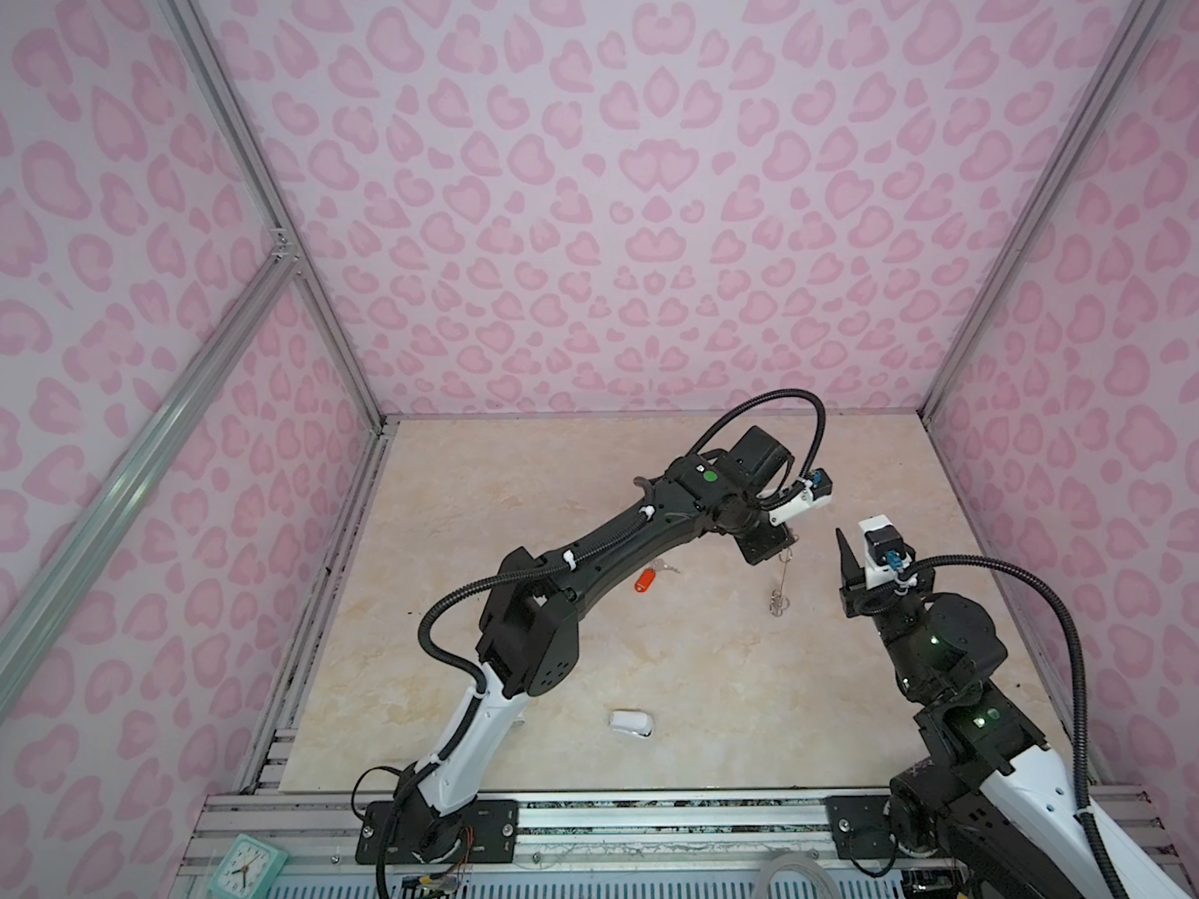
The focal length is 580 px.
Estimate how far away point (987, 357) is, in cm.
108.0
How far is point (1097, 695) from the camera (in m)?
0.854
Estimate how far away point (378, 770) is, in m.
0.733
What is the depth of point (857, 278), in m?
1.018
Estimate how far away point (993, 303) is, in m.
1.021
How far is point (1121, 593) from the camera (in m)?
0.814
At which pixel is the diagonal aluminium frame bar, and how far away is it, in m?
(262, 291), 0.855 m
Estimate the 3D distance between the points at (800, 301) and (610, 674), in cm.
73.0
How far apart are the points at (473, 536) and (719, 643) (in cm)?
46.7
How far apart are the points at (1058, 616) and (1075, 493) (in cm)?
48.8
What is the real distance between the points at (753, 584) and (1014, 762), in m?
0.474
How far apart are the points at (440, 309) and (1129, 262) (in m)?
1.055
